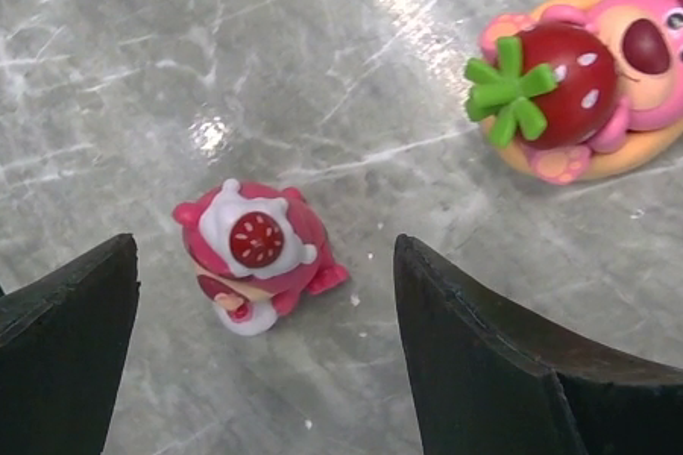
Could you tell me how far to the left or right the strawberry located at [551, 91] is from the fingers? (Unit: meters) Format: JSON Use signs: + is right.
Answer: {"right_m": 0.065}
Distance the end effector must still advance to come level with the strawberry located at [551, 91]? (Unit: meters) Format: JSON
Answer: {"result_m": 0.020}
